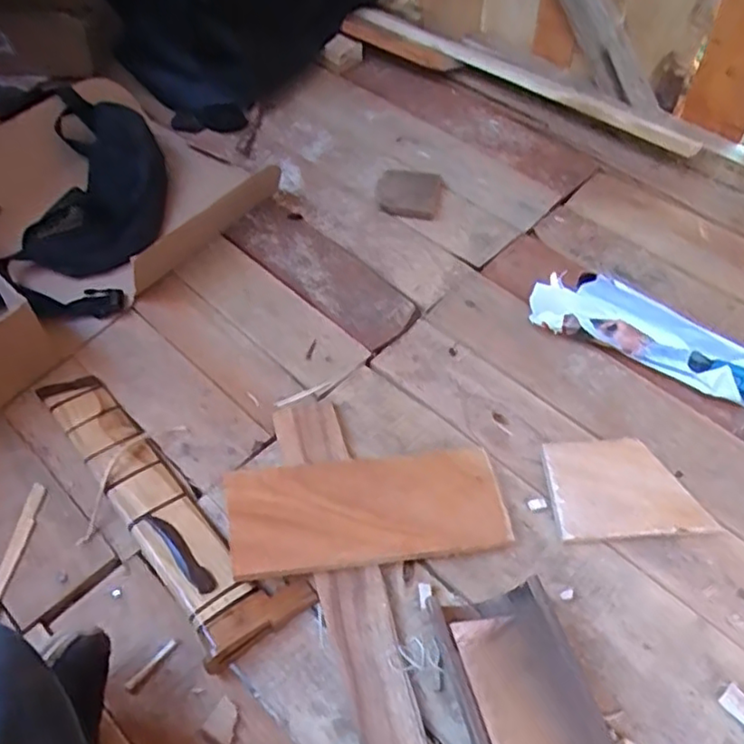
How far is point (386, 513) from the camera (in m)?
0.53
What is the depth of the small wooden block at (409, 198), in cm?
81.0
